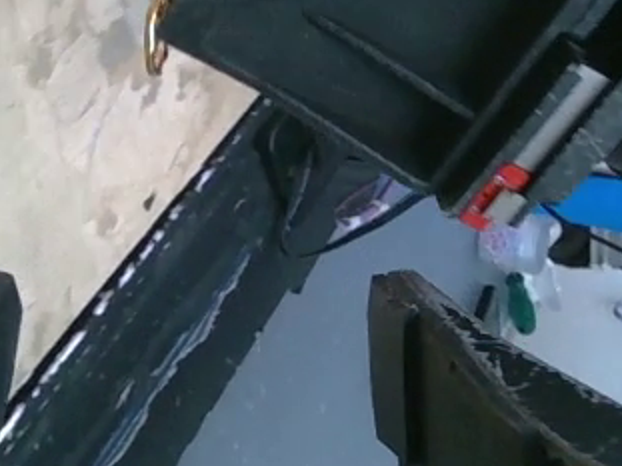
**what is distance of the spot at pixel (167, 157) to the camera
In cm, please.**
40.3 cm from the camera.

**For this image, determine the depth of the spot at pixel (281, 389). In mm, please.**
Close to 537 mm.

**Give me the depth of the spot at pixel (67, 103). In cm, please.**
Its depth is about 33.6 cm.

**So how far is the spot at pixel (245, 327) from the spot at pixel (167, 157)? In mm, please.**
My estimate is 121 mm.

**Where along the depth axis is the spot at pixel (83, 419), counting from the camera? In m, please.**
About 0.376 m from the camera.

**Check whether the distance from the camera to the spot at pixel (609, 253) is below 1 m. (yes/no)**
No.

